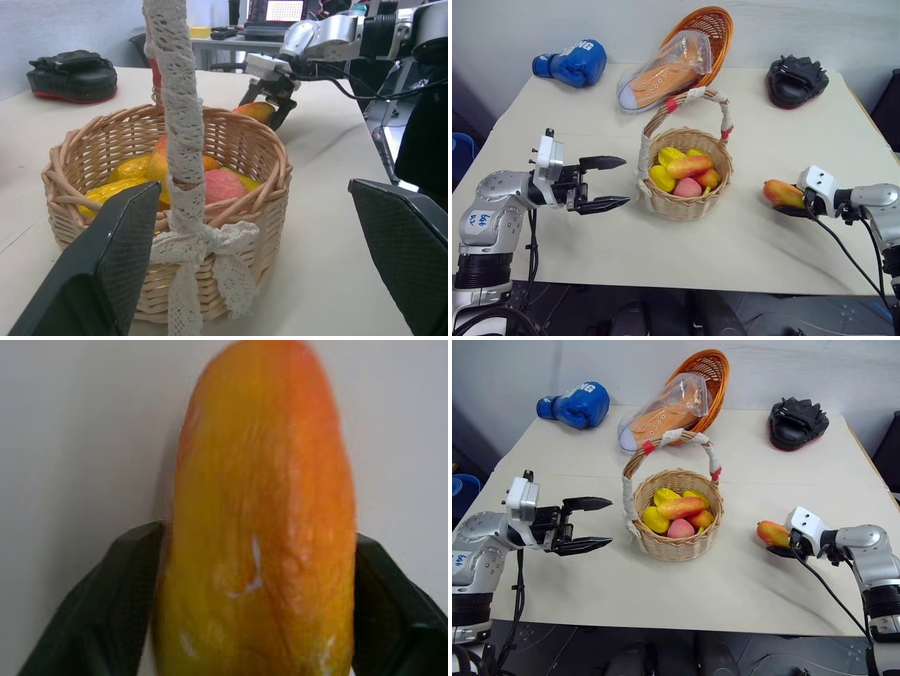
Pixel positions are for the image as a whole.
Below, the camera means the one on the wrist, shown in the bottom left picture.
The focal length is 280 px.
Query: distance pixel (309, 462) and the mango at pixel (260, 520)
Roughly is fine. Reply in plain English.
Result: The distance is about 16 mm.
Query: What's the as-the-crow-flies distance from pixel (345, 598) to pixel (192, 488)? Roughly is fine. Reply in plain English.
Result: Estimated: 41 mm.
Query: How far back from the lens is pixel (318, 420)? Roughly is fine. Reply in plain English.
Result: Somewhere near 61 mm.
